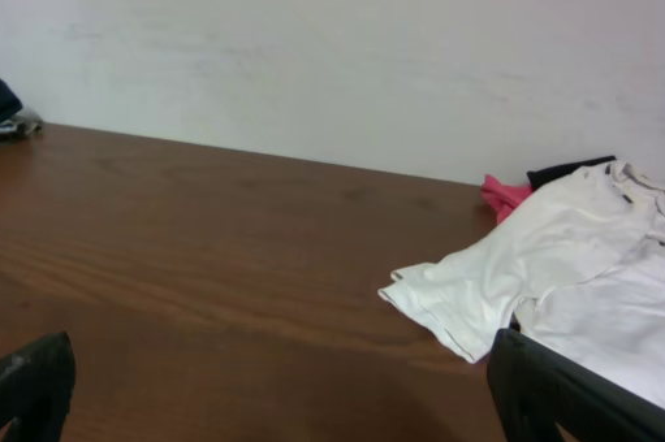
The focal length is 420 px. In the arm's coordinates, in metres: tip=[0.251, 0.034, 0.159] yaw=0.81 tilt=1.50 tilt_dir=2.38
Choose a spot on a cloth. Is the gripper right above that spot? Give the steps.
Cloth: pixel (587, 263)
Where the gripper would land: below the picture
Offset right in the picture ≈ 0.299 m
Offset up in the picture ≈ 0.262 m
Picture right, in the arm's axes = (cos(yaw), sin(yaw)) = (cos(0.81), sin(0.81)) = (0.689, 0.724)
Picture up, in the arm's axes = (-sin(yaw), cos(yaw)) = (-0.724, 0.689)
Move = offset right × picture right + offset up × picture up = 0.299 × (0.689, 0.724) + 0.262 × (-0.724, 0.689) = (0.016, 0.397) m
New position = tip + move = (0.251, 0.034) + (0.016, 0.397) = (0.267, 0.431) m
Distance to move = √(0.016² + 0.397²) = 0.397 m
Lined up (within 0.02 m)? 0.397 ≥ 0.02, so no
